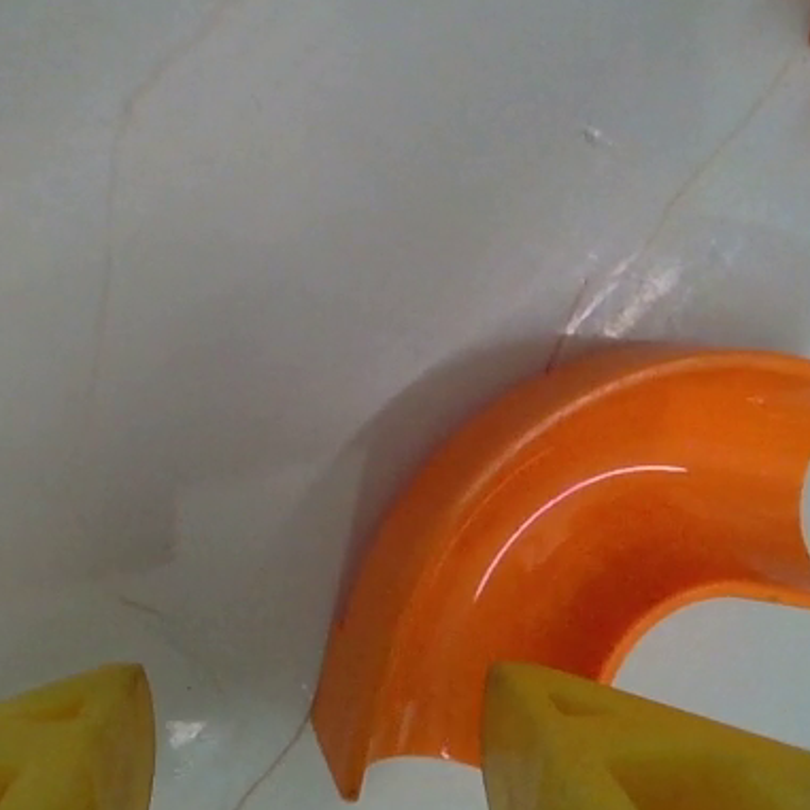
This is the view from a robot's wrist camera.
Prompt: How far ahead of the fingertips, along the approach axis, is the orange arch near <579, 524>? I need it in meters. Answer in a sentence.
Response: In the pointing direction, the distance still to close between the jaws and the orange arch near <579, 524> is 0.022 meters.

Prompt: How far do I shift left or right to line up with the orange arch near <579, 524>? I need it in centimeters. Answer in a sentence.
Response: The TCP must translate sideways to align with the orange arch near <579, 524>, by 3.4 centimeters right.

